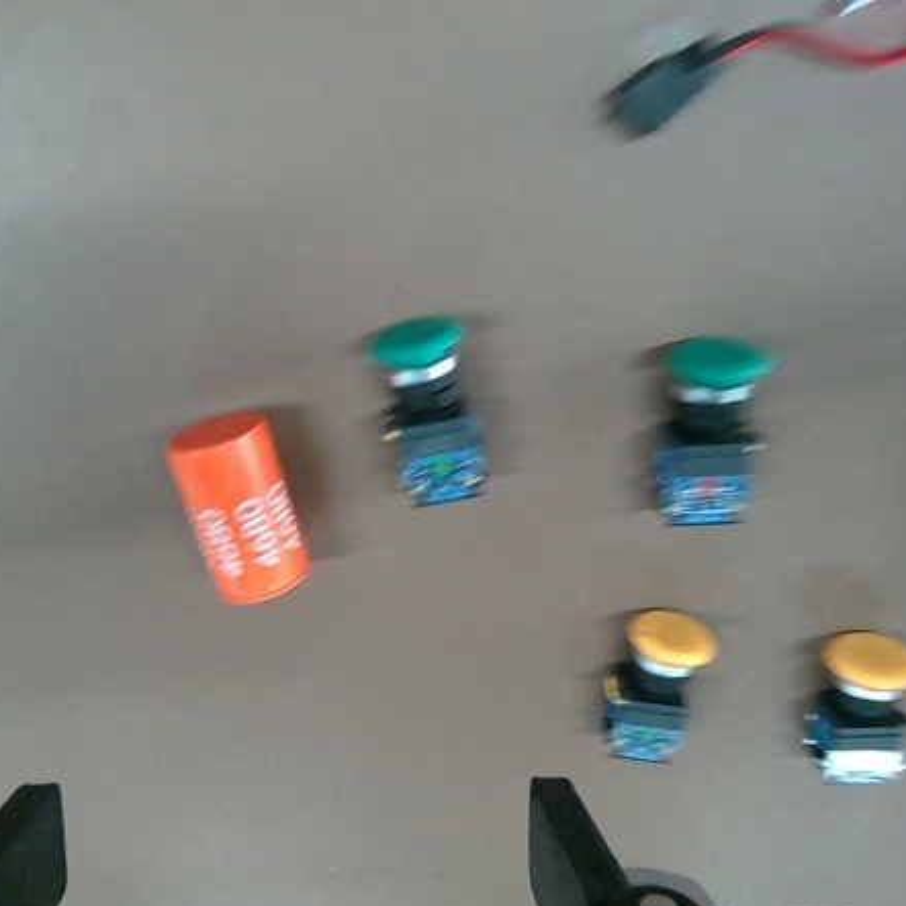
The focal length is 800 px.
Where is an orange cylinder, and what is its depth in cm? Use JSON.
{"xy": [225, 465], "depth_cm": 34.8}
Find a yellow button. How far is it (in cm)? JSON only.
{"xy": [669, 639], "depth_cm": 38.7}
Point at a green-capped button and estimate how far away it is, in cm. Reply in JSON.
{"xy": [412, 346], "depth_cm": 33.0}
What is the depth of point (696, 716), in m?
0.436
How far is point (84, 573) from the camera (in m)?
0.429
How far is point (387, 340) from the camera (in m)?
0.339
